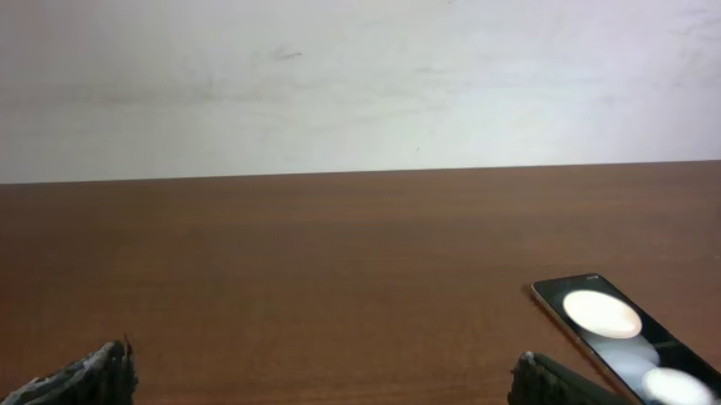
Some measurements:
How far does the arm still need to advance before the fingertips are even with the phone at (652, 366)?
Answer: 14.5 cm.
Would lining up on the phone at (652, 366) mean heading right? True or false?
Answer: True.
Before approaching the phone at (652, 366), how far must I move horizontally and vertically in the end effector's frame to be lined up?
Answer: 23.0 cm to the right, 14.4 cm down.
